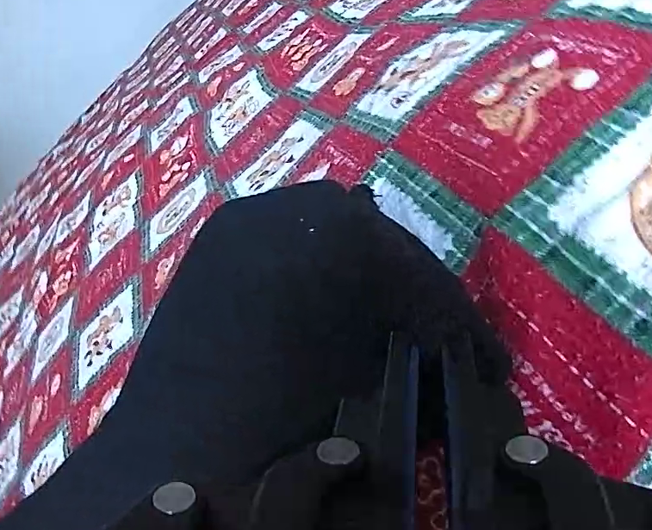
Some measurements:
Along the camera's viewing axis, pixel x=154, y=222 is 48.1 cm out.
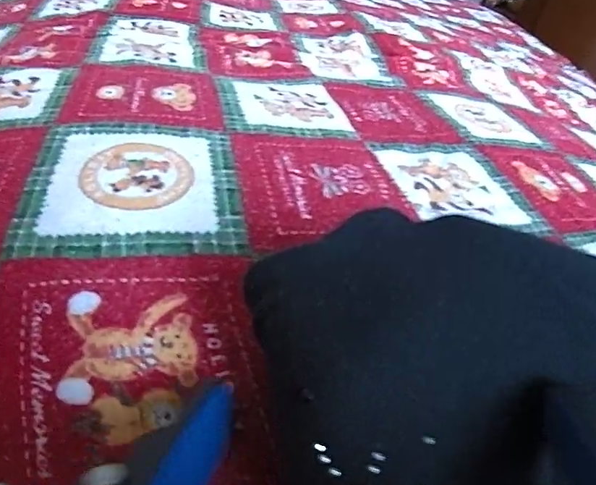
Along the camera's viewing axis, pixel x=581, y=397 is 8.0 cm out.
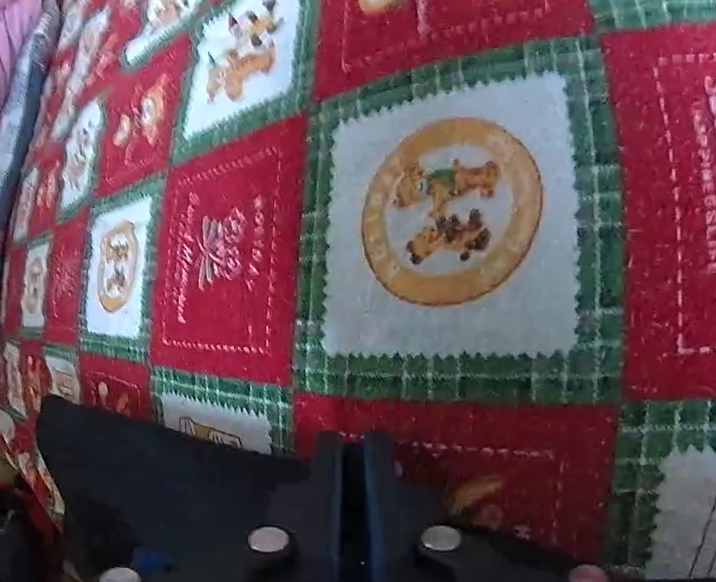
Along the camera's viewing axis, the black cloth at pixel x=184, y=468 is 16.5 cm out.
